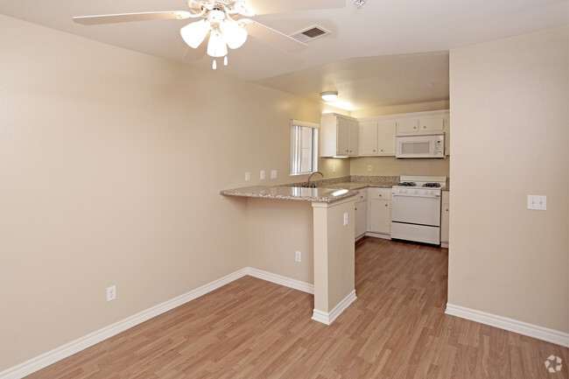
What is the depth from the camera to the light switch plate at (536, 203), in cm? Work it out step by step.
Edge pixels: (526, 202), (546, 202)
True size across the view: about 15.4 cm
Size in pixels = 546 - 526 = 20 px
Focal length: about 310 px
Distance from the camera = focal length * true size / size in pixels = 310 * 15.4 / 20 = 238.7 cm
